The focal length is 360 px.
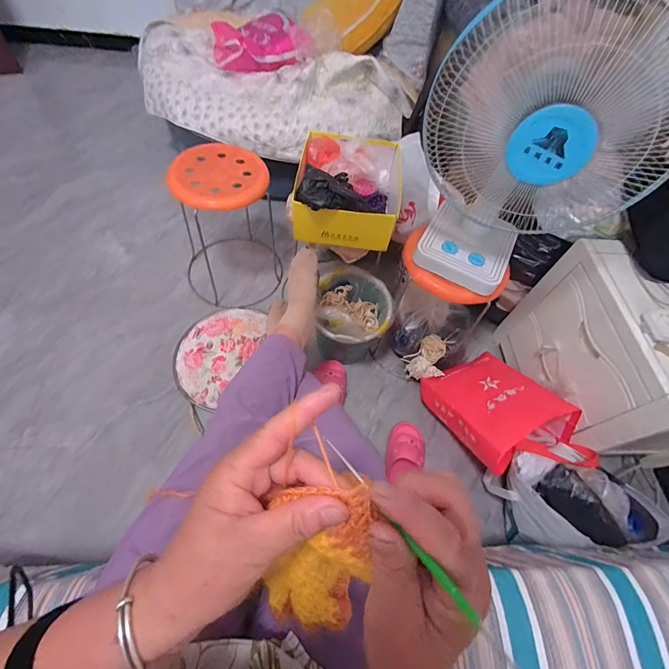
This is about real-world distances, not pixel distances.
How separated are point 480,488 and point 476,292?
1.895 feet

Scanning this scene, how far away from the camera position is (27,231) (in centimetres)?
145.6

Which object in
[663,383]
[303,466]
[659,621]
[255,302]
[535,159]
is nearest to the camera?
[303,466]

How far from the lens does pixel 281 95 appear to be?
1.42m

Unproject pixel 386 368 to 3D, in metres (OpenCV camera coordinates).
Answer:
(0.178, 0.115, 1.221)

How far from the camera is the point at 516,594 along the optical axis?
0.49 metres

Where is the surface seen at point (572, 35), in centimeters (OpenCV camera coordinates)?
(66.0, -83.1, 99.1)

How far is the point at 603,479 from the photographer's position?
2.720ft

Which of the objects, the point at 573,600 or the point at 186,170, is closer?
the point at 573,600

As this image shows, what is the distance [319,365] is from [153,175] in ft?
4.11

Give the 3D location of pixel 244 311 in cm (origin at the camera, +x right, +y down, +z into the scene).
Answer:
(-24.2, -6.1, 95.5)

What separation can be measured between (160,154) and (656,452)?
7.619 ft

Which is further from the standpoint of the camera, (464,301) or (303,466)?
(464,301)

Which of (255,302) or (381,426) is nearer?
(381,426)

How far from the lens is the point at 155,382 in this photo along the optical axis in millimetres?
1136

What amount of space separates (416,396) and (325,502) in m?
1.05

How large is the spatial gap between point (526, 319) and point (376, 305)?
0.51m

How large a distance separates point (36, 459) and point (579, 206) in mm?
1692

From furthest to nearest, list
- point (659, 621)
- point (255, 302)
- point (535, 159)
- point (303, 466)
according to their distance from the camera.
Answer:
1. point (255, 302)
2. point (535, 159)
3. point (659, 621)
4. point (303, 466)

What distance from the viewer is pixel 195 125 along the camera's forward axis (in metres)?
1.40

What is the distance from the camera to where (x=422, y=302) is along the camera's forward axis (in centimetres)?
117.3

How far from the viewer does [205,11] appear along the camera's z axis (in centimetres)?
171.9

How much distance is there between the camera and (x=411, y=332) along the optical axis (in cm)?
115.3
